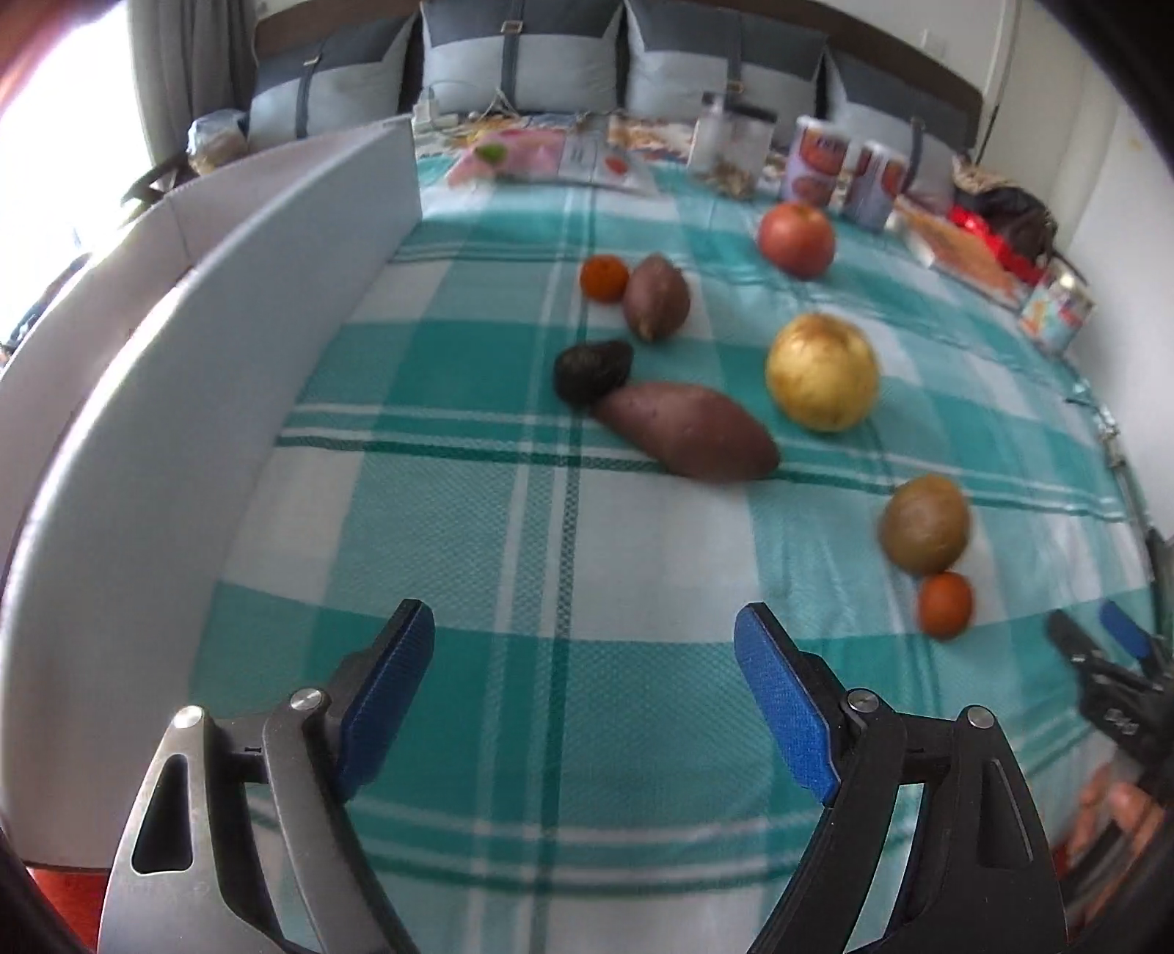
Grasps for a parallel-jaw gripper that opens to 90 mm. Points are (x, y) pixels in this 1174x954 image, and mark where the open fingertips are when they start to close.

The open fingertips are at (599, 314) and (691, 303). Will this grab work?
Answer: Yes

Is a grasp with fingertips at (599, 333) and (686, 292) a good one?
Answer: Yes

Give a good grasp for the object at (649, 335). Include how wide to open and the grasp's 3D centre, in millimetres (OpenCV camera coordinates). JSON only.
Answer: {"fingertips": [[587, 313], [704, 305]], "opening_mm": 76, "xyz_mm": [40, -106, 255]}

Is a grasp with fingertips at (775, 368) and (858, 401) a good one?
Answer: No

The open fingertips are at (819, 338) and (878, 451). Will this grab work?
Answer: Yes

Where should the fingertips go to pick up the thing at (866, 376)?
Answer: [[751, 343], [881, 429]]

